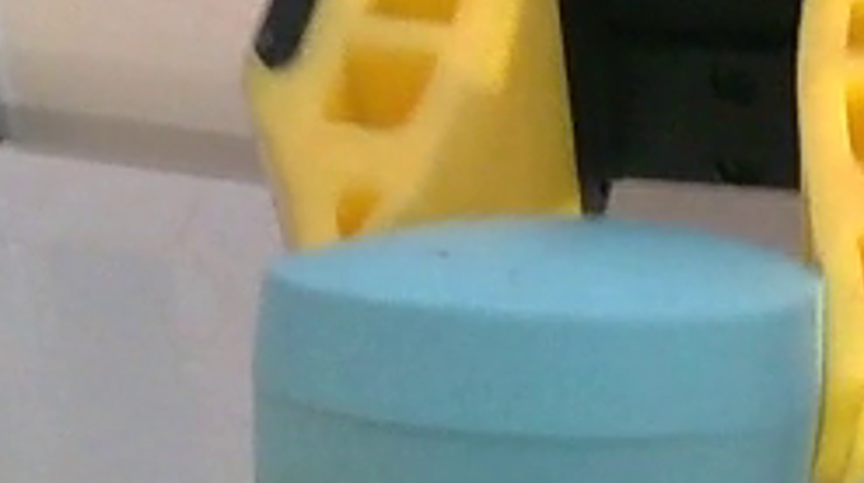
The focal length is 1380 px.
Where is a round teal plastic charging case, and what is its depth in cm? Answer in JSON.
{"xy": [540, 425], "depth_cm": 8.1}
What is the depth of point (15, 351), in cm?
62.9
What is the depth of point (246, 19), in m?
0.817
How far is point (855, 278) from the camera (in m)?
0.115
